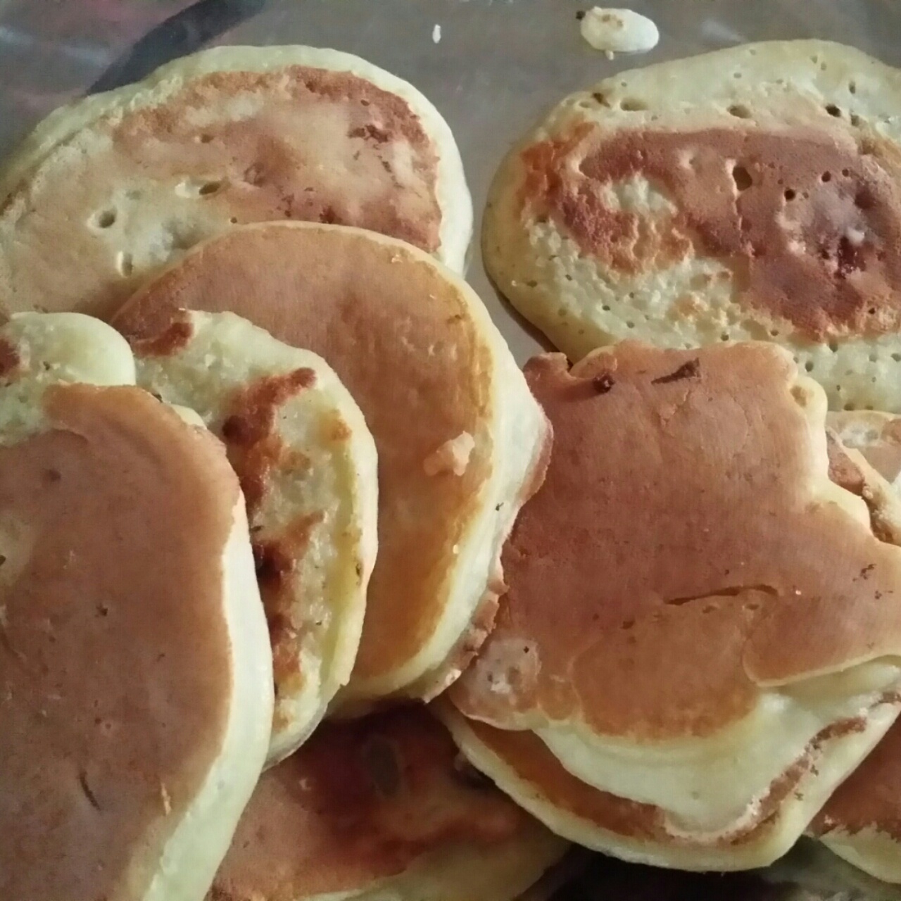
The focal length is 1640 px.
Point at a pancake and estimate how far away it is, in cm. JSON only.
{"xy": [409, 414], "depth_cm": 32.1}
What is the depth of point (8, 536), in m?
0.299
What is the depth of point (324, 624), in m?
0.301
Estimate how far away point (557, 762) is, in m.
0.323
